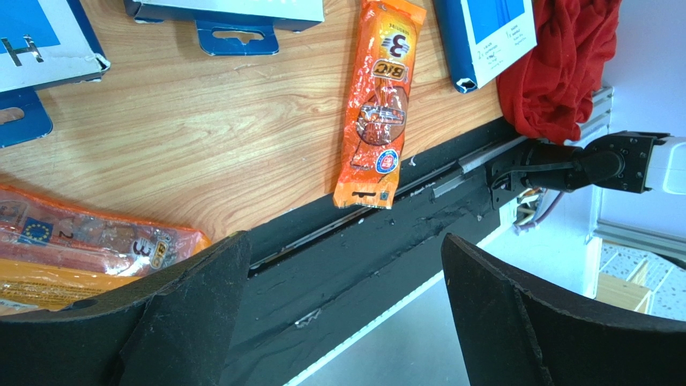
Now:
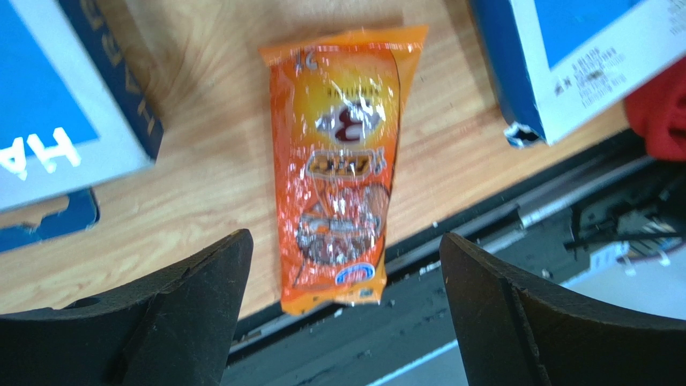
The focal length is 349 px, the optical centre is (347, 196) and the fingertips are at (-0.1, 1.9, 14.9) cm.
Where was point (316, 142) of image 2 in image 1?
[380, 52]
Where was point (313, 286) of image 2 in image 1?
[362, 164]
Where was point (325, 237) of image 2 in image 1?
[375, 123]
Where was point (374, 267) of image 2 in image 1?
[397, 157]
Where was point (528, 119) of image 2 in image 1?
[468, 72]
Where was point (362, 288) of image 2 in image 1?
[382, 188]
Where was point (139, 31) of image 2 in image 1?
out of view
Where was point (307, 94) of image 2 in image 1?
[380, 24]
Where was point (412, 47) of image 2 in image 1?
[420, 20]
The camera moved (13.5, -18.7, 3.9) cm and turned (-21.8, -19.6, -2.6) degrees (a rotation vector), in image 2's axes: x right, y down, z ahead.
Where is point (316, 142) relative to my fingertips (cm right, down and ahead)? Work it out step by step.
In image 1: (380, 52)
Lens distortion: small
With the camera's turn undone = (380, 52) rotated by (21.8, 19.6, 2.6) degrees = (558, -174)
Disparity in y = -174 - 142 = -316 px
Pixels from centre = -174 - 196 = -370 px
Depth = (focal length × move down - pixels from centre × move ahead) / disparity = (349 × (-18.7) - (-370) × 3.9) / (-316) = (-6526.3 - (-1443)) / (-316) = -5083.3 / (-316) = 16.1 cm
Right of the camera = (x - centre x) × depth / focal length = (316 - 347) × 16.1 / 349 = -1.4 cm
Down from the camera = (y - centre y) × depth / focal length = (142 - 196) × 16.1 / 349 = -2.5 cm
From the fingertips = (right, down, depth) - fingertips = (-1.4, -2.5, 16.1) - (-0.1, 1.9, 14.9) = (-1.3, -4.4, 1.2) cm
Between the fingers? no
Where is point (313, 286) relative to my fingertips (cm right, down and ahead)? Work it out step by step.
In image 1: (362, 164)
Lens distortion: small
With the camera's turn undone = (362, 164) rotated by (21.8, 19.6, 2.6) degrees = (505, 11)
Disparity in y = 11 - 286 = -275 px
Pixels from centre = 11 - 196 = -185 px
Depth = (focal length × move down - pixels from centre × move ahead) / disparity = (349 × (-18.7) - (-185) × 3.9) / (-275) = (-6526.3 - (-721.5)) / (-275) = -5804.8 / (-275) = 21.1 cm
Right of the camera = (x - centre x) × depth / focal length = (313 - 347) × 21.1 / 349 = -2.1 cm
Down from the camera = (y - centre y) × depth / focal length = (286 - 196) × 21.1 / 349 = 5.4 cm
From the fingertips = (right, down, depth) - fingertips = (-2.1, 5.4, 21.1) - (-0.1, 1.9, 14.9) = (-2.0, 3.5, 6.2) cm
Between the fingers? no
